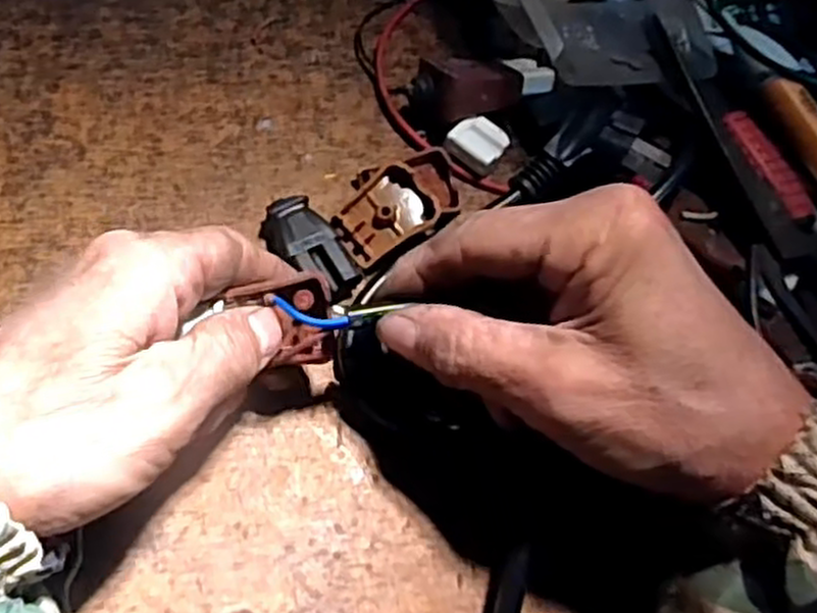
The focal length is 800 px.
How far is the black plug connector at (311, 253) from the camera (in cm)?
32.4
